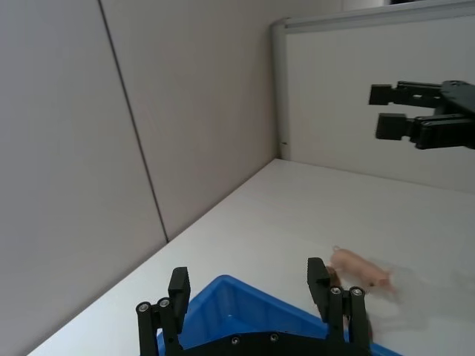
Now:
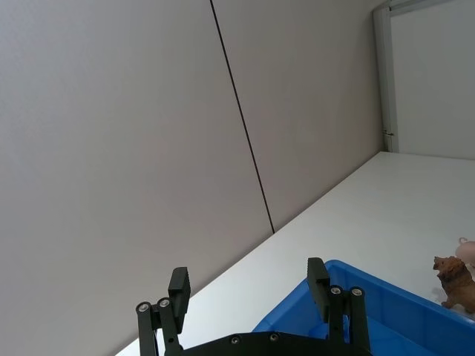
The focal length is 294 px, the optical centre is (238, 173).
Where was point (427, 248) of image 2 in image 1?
[309, 254]
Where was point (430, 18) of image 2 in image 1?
[318, 41]
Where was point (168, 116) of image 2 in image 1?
[33, 111]
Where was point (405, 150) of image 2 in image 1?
[296, 158]
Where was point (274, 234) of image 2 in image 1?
[167, 245]
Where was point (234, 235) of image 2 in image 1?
[120, 249]
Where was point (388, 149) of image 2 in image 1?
[281, 157]
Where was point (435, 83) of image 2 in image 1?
[321, 100]
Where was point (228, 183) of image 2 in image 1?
[115, 192]
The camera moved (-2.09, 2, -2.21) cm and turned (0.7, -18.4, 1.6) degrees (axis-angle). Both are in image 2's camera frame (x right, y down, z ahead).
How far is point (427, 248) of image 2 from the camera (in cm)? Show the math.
In image 1: (309, 254)
Lens distortion: small
Without the rotation = (309, 254) rotated by (-0.7, 18.4, -1.6) degrees = (425, 266)
Parallax in y = 266 − 248 = 18 px
Pixels from centre = 266 − 173 = 93 px
Depth = (focal length × move down − pixels from centre × move ahead) / parallax = (294 × 2 − 93 × (-2.21)) / 18 = (588 − (-205.53)) / 18 = 793.53 / 18 = 44.1 cm
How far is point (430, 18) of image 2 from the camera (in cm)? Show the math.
In image 1: (318, 41)
Lens distortion: small
Without the rotation = (318, 41) rotated by (-0.7, 18.4, -1.6) degrees = (428, 21)
Parallax in y = 21 − 18 = 3 px, too small to triangulate
Depth ≈ 58.4 cm
